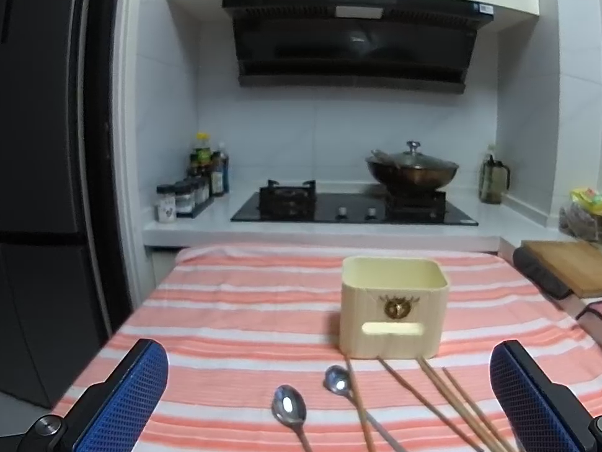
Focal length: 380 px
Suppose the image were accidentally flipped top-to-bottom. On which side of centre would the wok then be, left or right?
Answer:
Right
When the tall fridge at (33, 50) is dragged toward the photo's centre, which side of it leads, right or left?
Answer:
Right
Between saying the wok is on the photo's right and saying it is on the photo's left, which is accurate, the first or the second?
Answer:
The first
